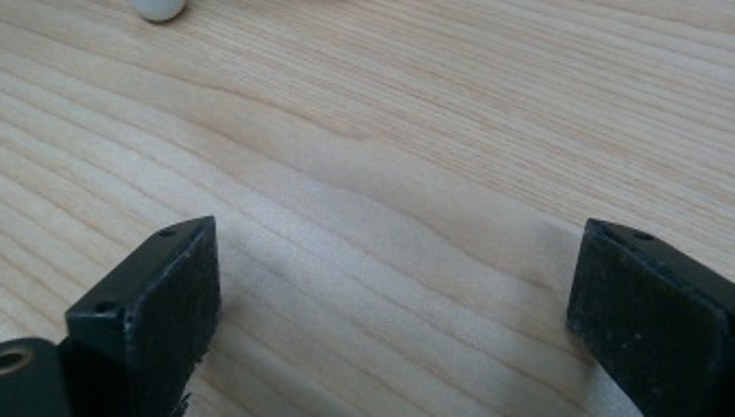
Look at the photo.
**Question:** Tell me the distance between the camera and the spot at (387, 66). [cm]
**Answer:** About 13.9 cm

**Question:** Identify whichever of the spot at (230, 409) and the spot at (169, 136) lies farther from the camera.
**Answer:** The spot at (169, 136)

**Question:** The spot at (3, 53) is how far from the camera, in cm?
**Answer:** About 13.7 cm

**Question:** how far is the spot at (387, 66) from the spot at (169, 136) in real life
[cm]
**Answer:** About 6.4 cm

